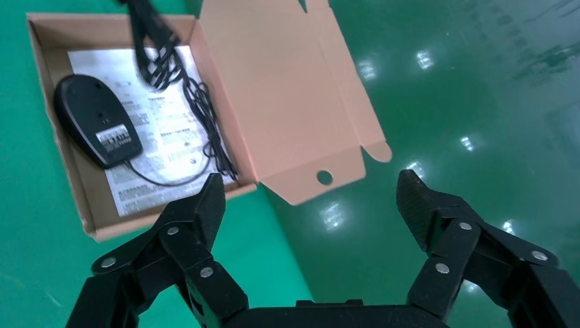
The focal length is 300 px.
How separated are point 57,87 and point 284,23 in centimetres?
30.7

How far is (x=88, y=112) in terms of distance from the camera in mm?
319

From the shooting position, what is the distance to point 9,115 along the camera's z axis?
31.3 centimetres

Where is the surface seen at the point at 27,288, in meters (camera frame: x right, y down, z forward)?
(-0.252, 0.116, 0.282)

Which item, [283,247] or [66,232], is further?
[283,247]

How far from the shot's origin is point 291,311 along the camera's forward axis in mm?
69

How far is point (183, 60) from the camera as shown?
0.416 meters

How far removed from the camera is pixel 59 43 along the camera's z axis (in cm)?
34.7

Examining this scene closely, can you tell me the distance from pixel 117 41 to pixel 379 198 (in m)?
0.457

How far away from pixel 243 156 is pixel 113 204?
0.157 metres

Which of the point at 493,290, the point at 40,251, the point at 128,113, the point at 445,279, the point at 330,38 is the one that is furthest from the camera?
the point at 330,38

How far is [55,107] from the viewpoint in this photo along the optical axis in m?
0.316

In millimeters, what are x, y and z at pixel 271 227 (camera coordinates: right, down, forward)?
(-29, 84, 414)

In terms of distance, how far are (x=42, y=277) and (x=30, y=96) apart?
0.643 feet

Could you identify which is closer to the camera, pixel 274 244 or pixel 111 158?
pixel 111 158

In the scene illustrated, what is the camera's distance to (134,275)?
9.2cm

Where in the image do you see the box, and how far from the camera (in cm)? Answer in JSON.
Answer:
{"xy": [41, 69], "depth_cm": 31.5}

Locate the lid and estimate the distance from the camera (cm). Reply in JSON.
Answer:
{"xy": [310, 185], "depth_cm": 40.3}

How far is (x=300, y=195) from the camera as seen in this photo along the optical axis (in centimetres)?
39.2

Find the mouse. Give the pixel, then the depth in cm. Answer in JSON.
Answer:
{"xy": [95, 126], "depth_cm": 32.1}
